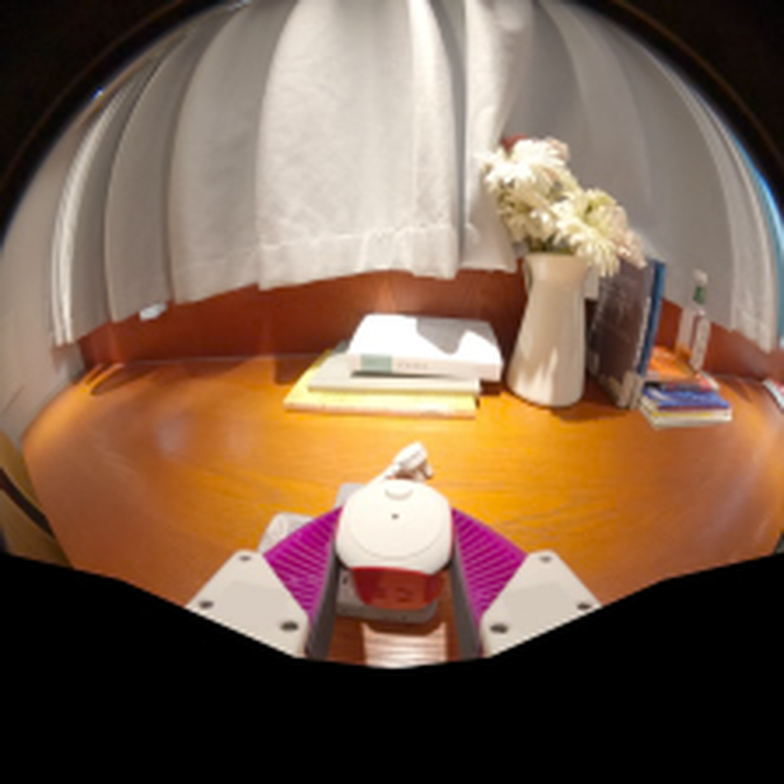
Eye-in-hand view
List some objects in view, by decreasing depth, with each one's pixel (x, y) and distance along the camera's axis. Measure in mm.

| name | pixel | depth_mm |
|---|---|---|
| white book | [334, 372] | 481 |
| white book | [383, 344] | 454 |
| yellow book | [302, 397] | 444 |
| white vase | [547, 358] | 389 |
| gray plastic object | [281, 526] | 222 |

